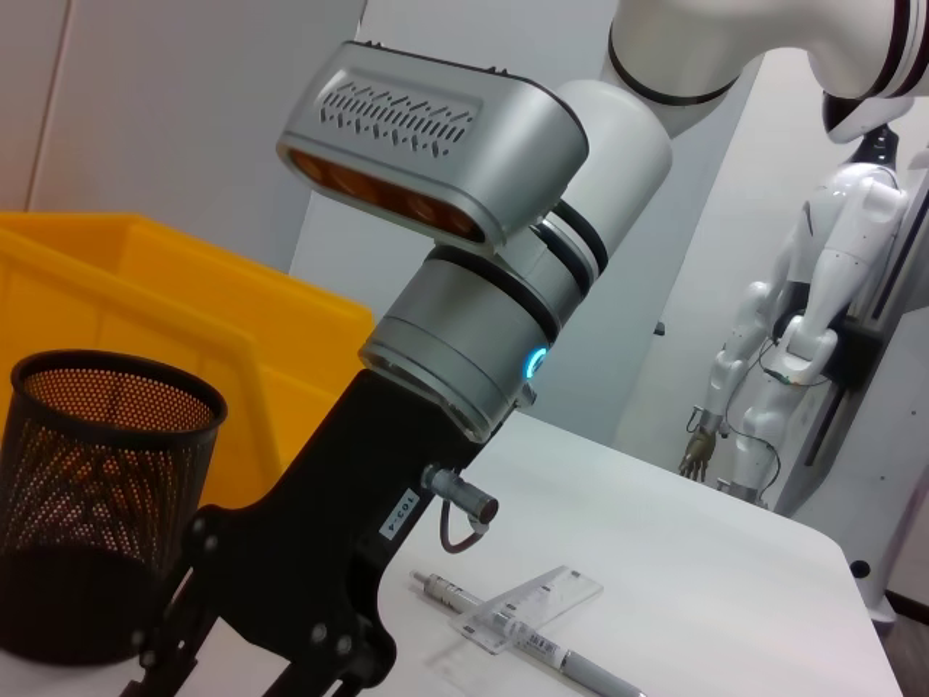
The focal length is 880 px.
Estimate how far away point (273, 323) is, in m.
0.56
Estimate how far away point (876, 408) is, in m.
1.99
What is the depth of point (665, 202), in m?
0.93
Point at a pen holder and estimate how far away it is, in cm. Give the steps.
Position in the image: (102, 494)
Opposite edges: (80, 665), (124, 355)
Size in the image = sqrt((124 - 80)^2 + (665 - 355)^2) = 313 px
Real size: about 13.0 cm
Depth = focal length * real size / size in the image = 880 * 13.0 / 313 = 36.5 cm
